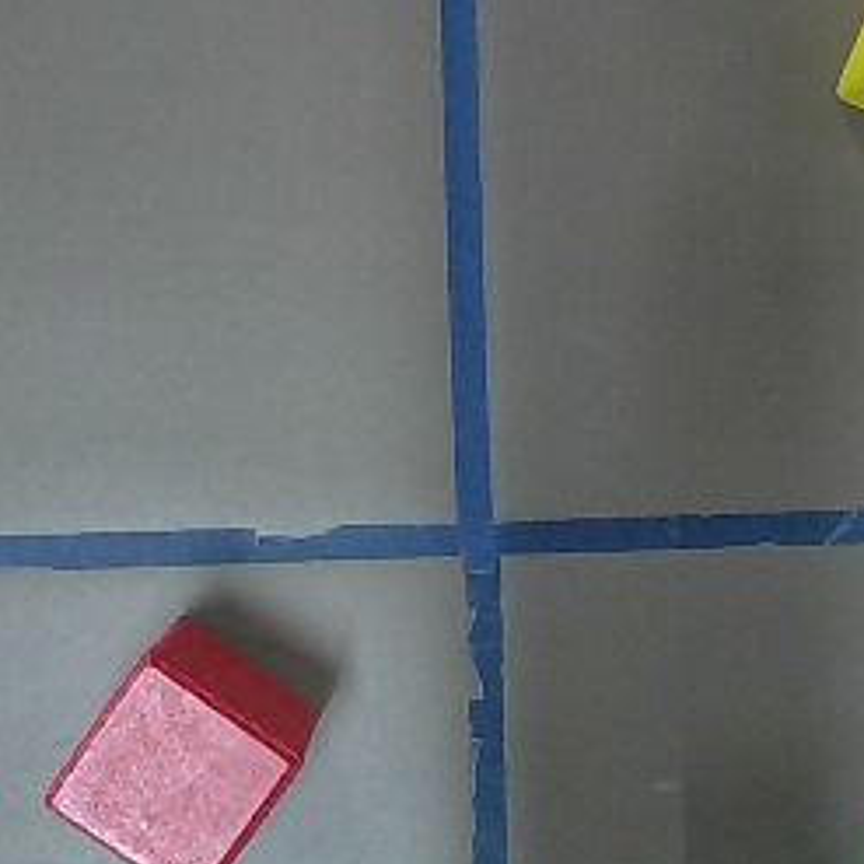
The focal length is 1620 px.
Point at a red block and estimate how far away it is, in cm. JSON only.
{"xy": [201, 736], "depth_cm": 41.0}
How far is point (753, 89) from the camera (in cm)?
44.6
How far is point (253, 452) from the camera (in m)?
0.454
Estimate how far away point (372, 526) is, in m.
0.457
